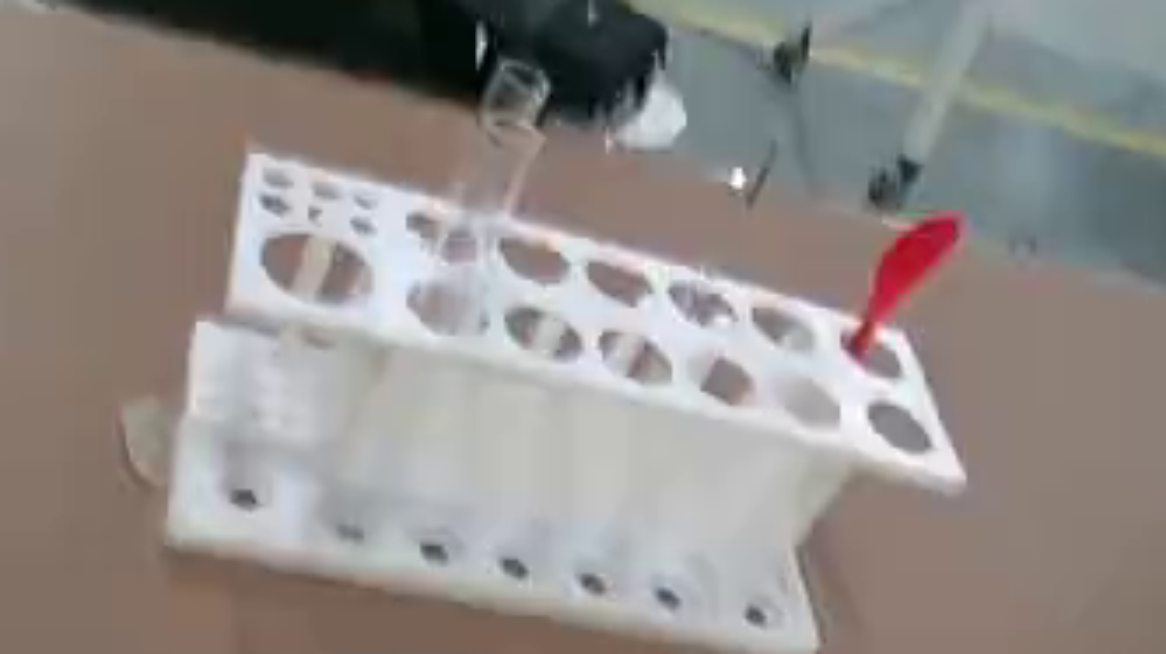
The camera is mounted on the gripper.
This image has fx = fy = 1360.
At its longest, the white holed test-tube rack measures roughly 21.8 cm.
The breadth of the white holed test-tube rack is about 11.9 cm.
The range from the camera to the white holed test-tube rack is 42.6 cm.
